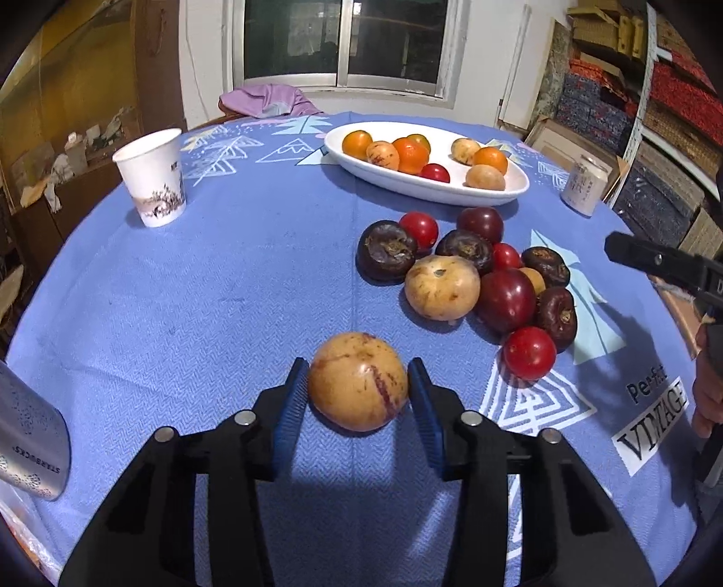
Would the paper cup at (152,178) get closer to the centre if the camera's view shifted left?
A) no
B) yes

B)

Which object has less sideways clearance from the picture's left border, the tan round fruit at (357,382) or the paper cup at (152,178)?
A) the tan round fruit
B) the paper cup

B)

